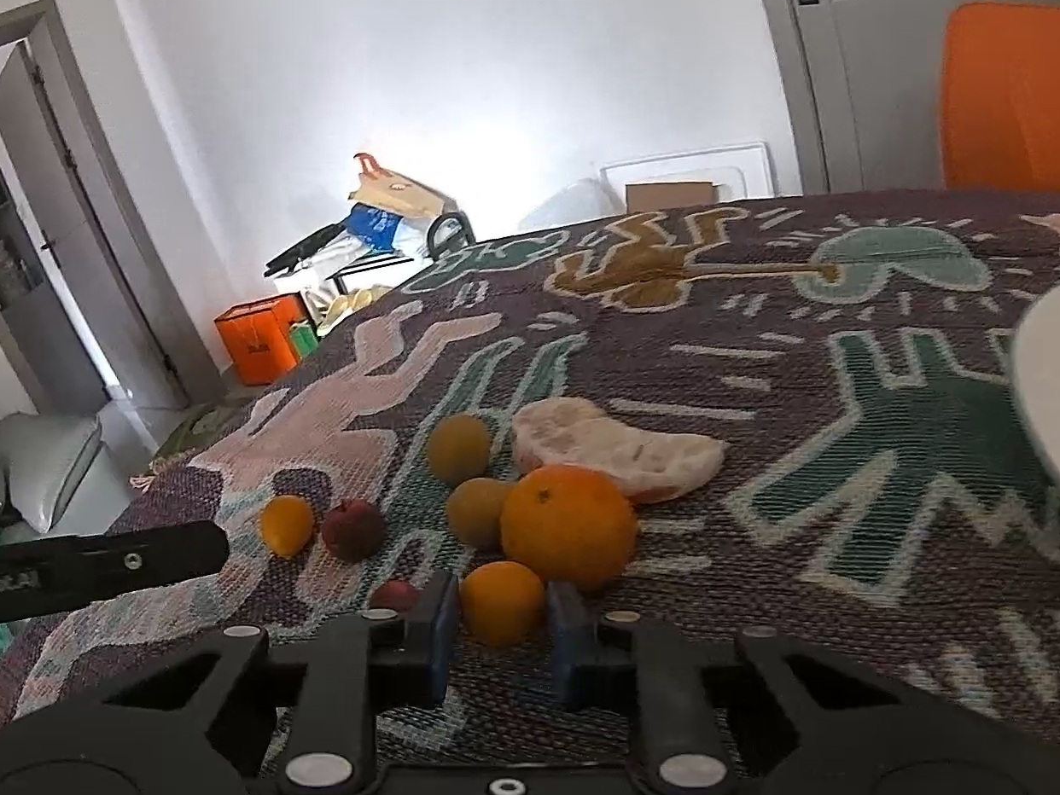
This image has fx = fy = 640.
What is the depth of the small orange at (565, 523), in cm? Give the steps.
Real size ≈ 4.2 cm
Edges: (504, 507), (635, 543)
Size in pixels = √((635 − 504)² + (543 − 507)²) = 136 px
Depth = focal length × real size ÷ size in pixels = 640 × 4.2 ÷ 136 = 19.8 cm
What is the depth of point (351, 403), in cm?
36.5
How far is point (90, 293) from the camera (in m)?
2.548
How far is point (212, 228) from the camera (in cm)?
240.5
